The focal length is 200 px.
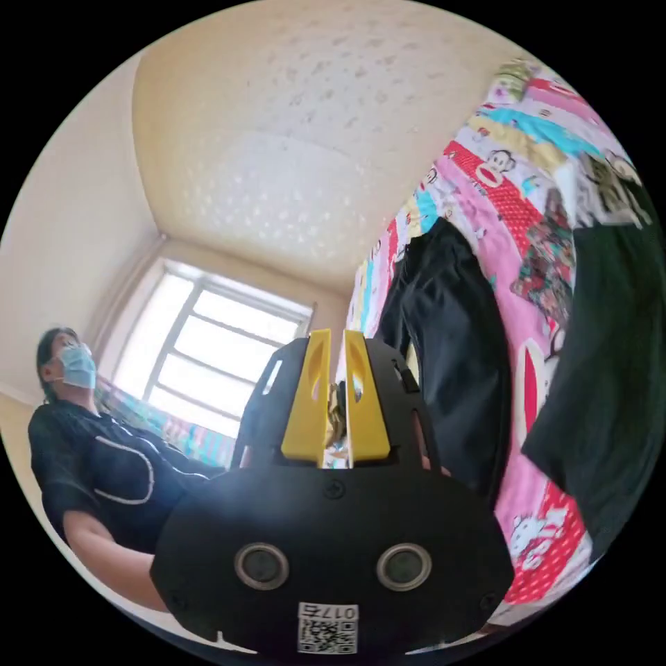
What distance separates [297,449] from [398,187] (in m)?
1.31

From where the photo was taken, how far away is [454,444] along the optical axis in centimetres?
29.1

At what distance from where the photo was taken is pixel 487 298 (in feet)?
1.03

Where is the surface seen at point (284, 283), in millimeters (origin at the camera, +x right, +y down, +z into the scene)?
(-491, -630, 2086)

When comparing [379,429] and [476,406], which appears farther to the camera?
[476,406]

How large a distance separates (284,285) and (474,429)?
2100 millimetres

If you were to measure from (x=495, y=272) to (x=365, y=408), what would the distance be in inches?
17.92

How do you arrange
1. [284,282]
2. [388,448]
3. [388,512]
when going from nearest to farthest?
[388,512] < [388,448] < [284,282]

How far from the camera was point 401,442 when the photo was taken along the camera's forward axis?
61 mm

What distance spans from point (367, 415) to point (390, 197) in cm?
132.5

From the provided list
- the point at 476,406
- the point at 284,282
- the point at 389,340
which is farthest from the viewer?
the point at 284,282

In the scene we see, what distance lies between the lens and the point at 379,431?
0.07m

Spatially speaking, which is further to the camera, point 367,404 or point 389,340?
point 389,340

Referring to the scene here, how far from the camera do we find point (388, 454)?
0.06 metres

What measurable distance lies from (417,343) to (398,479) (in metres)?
0.53

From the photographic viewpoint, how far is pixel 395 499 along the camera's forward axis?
0.04 m

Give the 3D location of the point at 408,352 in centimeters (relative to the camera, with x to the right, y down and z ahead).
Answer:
(24.5, 3.8, 57.2)

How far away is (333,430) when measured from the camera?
2.666 feet

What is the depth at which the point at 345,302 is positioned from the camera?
6.831 feet

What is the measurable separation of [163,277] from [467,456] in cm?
353.9

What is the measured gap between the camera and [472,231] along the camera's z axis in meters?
0.40

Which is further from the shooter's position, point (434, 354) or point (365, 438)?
point (434, 354)

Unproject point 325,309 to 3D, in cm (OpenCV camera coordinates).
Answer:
(-2.8, -31.8, 202.5)
